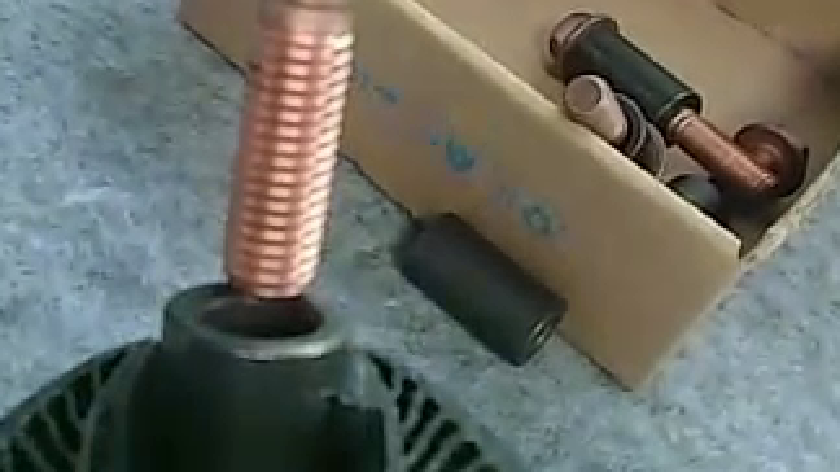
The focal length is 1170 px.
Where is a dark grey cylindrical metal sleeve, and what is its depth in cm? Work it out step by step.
Position in the image: (444, 255)
Edges: (452, 317), (502, 254)
Size in the image = sqrt((502 - 452)^2 + (317 - 254)^2) = 80 px
Physical size ≈ 1.8 cm
Depth = focal length * physical size / size in the image = 1170 * 1.8 / 80 = 26.3 cm
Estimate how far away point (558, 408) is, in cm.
25.3
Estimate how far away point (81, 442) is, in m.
0.105
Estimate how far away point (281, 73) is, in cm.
10.8
